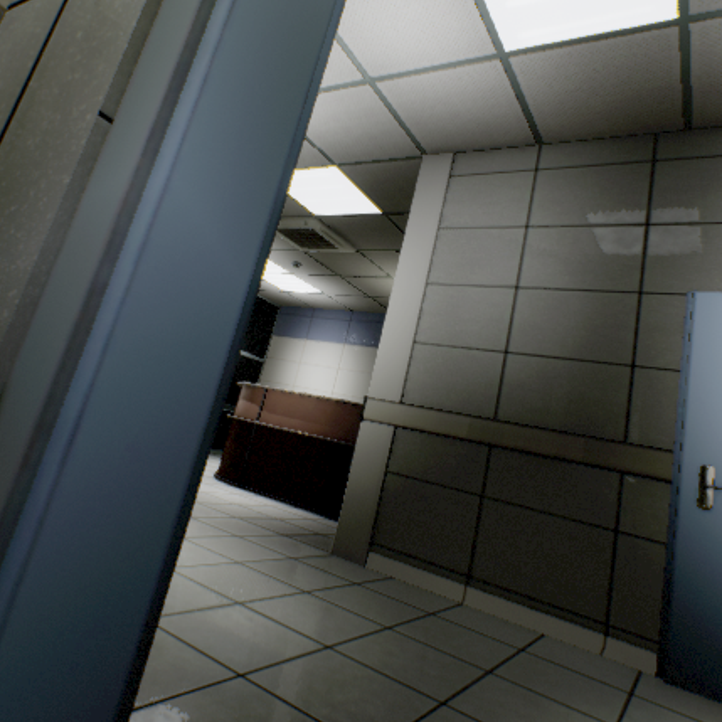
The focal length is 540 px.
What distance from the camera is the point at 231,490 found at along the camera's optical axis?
20.3ft

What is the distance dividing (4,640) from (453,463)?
3.31m

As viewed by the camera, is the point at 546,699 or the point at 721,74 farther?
the point at 721,74

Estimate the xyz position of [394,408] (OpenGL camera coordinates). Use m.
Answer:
(0.26, -0.33, -4.05)

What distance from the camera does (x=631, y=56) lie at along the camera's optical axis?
2.92 meters

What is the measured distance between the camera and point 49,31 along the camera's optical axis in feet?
3.61

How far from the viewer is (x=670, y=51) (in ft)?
9.25

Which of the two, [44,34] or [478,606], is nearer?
[44,34]

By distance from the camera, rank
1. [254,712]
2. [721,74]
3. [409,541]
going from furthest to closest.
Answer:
1. [409,541]
2. [721,74]
3. [254,712]

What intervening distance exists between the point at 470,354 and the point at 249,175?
3.21 meters

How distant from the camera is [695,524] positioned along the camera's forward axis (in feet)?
9.16

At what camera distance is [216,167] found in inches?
31.3

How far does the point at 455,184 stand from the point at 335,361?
6.73 metres

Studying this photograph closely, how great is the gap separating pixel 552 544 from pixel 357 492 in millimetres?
1396

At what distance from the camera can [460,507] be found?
12.1ft

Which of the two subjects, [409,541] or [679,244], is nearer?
[679,244]

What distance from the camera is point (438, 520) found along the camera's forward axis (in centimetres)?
374

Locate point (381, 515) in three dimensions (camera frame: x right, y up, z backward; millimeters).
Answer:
(154, -1072, -3965)

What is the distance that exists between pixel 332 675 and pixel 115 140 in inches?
75.0

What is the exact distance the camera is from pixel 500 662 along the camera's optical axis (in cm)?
258

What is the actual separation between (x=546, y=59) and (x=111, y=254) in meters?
3.30

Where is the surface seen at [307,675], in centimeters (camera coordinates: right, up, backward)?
(-18, -106, -199)

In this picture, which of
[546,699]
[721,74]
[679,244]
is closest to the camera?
[546,699]
